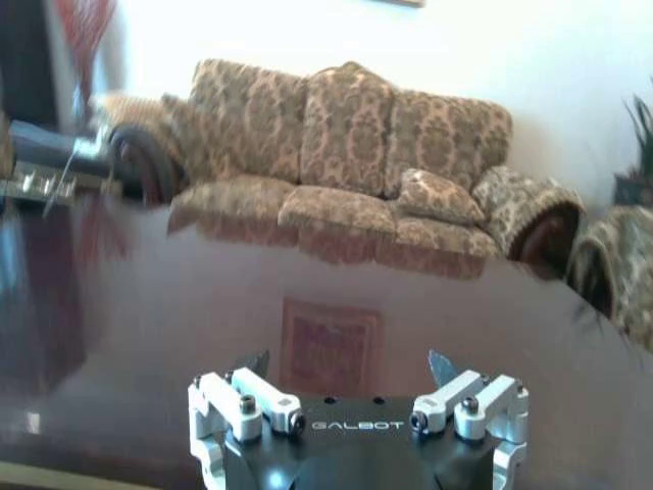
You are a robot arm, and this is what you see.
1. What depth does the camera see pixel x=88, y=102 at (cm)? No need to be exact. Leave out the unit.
227
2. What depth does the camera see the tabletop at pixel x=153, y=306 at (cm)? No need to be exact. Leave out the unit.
68
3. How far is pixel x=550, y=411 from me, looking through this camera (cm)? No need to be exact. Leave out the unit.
57
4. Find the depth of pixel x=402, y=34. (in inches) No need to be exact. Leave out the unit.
89
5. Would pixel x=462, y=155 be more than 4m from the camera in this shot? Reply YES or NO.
NO
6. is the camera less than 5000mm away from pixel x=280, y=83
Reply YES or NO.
YES
